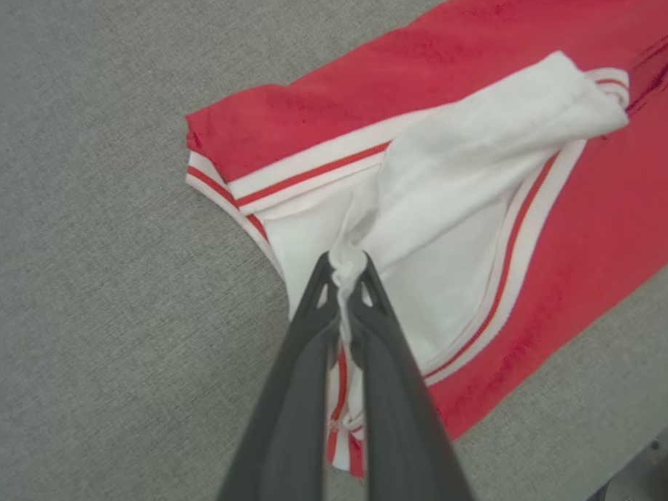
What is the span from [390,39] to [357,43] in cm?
1.6

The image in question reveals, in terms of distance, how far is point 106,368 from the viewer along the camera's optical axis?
15.6 centimetres

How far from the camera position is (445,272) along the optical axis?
148 millimetres

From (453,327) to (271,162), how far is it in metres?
0.105

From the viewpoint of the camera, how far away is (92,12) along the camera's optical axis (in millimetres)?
174

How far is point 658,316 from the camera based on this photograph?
163 millimetres

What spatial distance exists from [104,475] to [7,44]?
22.0 cm

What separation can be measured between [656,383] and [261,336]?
7.23 inches

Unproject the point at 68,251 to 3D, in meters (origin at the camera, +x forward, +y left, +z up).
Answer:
(0.160, 0.122, 0.000)

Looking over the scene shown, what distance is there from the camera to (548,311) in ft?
0.518

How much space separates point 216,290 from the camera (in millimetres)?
158

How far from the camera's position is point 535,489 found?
16.0cm

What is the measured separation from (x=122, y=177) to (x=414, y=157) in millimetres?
133

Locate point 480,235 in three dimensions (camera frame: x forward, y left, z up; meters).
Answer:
(0.151, -0.062, 0.007)

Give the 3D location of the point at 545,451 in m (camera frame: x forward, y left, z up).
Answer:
(0.160, -0.094, -0.090)

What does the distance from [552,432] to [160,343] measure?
0.179 metres

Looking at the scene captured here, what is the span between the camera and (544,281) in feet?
0.519

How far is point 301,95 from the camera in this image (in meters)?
0.161
